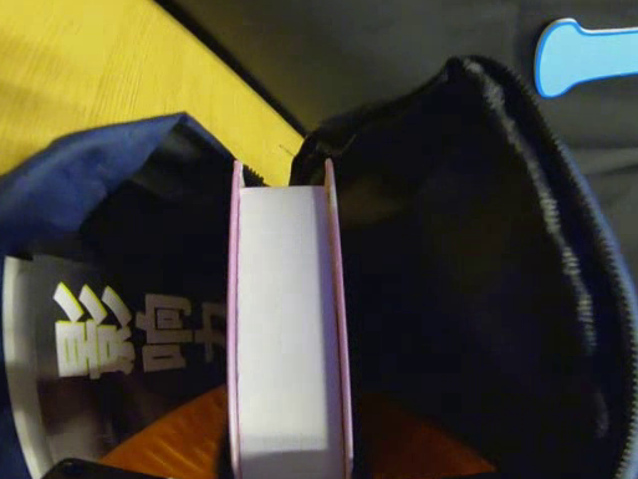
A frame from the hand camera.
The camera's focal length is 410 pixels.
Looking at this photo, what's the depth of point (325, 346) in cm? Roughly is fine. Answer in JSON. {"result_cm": 10}
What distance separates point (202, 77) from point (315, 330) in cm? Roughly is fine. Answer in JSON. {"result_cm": 35}
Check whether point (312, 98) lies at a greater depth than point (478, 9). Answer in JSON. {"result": true}
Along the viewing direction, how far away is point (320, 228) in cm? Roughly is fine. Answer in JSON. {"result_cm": 11}
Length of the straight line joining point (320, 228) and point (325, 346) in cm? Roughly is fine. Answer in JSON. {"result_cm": 4}
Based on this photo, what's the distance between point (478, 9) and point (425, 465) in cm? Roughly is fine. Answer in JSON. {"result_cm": 38}
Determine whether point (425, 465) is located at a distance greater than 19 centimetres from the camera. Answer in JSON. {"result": false}
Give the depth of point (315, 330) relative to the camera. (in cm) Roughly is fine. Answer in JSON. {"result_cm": 10}
